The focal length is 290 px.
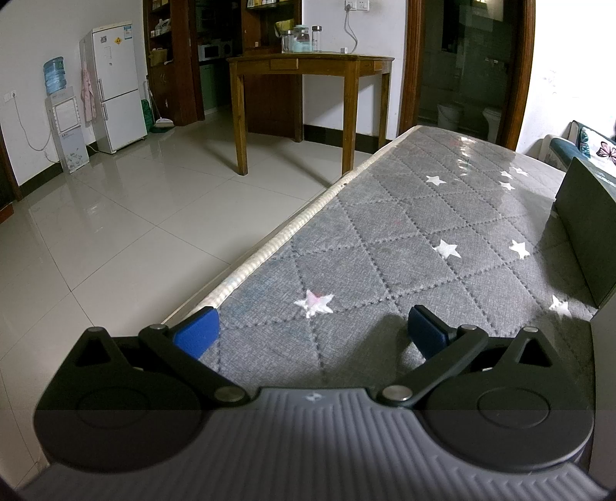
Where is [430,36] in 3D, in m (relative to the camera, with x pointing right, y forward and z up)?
(1.577, 2.866, 2.797)

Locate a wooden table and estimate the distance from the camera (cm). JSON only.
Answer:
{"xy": [314, 66], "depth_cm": 121.4}

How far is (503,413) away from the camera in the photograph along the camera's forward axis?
44 mm

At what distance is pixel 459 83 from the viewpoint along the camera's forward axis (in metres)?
2.95

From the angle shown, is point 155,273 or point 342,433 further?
point 155,273

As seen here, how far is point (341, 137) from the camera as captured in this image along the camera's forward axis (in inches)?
91.81

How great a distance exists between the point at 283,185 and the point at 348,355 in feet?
5.58

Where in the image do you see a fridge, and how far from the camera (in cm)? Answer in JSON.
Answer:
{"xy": [116, 84], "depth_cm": 213.0}

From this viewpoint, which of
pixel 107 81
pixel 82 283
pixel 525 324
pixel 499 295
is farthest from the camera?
pixel 107 81

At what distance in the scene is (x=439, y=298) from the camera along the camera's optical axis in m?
0.17

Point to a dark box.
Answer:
[590, 228]

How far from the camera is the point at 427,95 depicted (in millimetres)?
3094

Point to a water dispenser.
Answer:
(64,119)

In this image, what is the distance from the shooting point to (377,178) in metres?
0.31

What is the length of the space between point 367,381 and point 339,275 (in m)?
0.08

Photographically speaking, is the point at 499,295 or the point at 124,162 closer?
the point at 499,295

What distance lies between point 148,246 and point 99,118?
2.19m

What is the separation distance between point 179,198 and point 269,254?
1.66m

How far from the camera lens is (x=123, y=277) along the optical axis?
1099mm

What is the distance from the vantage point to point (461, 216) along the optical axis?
250 millimetres

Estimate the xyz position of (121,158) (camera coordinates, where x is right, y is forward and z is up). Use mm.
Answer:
(-1897, 2322, 871)

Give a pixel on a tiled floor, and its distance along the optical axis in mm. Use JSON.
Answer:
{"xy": [116, 215], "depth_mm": 1495}
